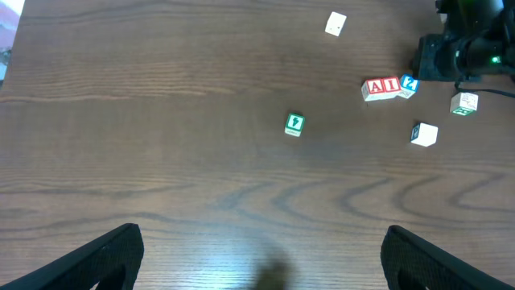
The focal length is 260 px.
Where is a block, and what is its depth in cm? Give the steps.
Position in the image: (424, 133)
Opposite edges: (421, 145), (427, 124)
Span in the image = sqrt((427 - 421)^2 + (145 - 124)^2) = 22 px
True span ≈ 3.8 cm
Depth = focal length * true span / span in the image = 260 * 3.8 / 22 = 44.9 cm
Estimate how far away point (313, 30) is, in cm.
55.6
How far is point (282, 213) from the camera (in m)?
0.461
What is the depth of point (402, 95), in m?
0.498
